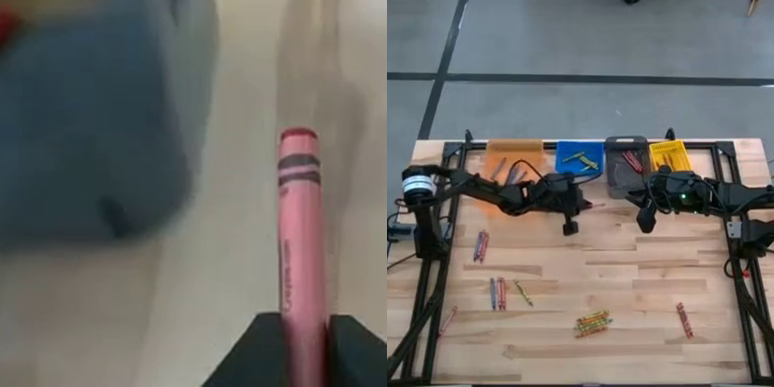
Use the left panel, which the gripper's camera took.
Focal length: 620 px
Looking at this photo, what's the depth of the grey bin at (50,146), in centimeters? Roughly 16.1 cm
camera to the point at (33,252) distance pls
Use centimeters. Roughly 20.2 cm
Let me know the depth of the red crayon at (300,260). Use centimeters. Roughly 10.4 cm
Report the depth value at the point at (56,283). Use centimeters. Roughly 19.2 cm
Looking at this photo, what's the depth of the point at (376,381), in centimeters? Roughly 7.5 cm
